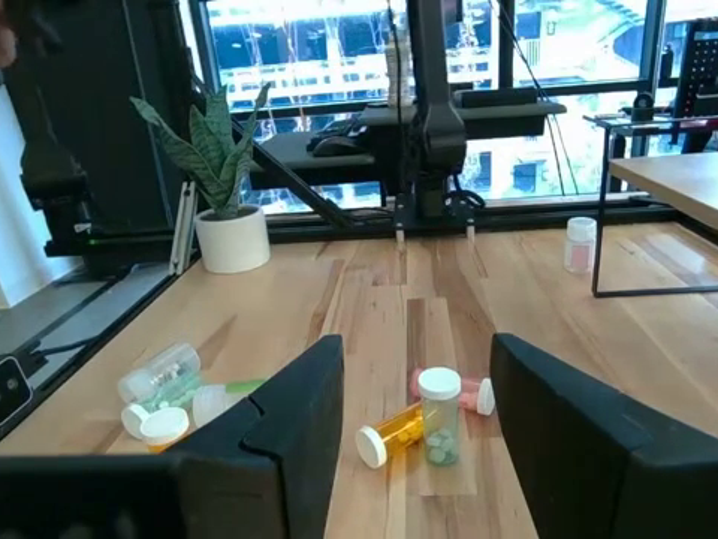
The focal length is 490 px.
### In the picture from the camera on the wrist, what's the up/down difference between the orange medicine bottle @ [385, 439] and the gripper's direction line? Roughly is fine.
Down by 162 mm

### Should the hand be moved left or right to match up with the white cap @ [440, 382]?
Right

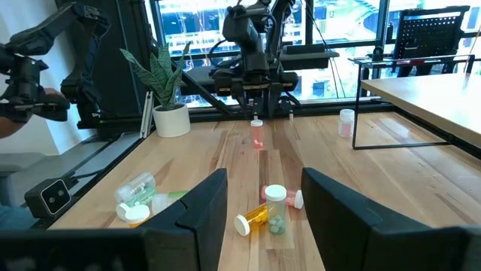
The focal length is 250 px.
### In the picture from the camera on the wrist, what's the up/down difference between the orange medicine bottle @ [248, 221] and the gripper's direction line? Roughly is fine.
Down by 163 mm

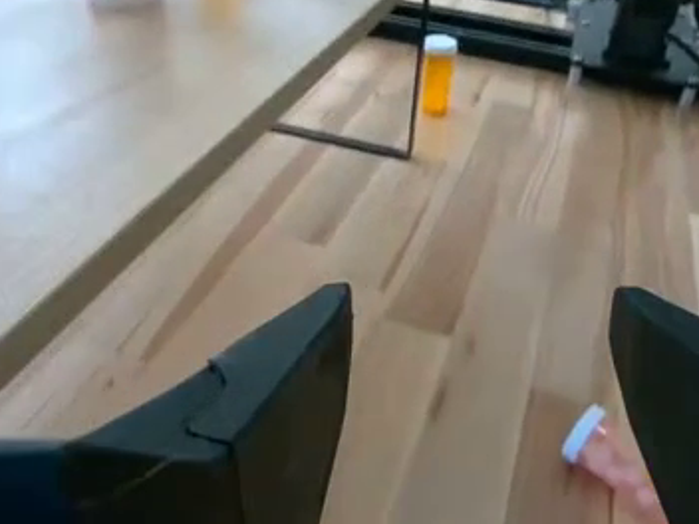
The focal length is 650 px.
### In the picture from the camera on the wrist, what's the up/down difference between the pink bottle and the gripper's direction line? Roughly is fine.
Down by 137 mm

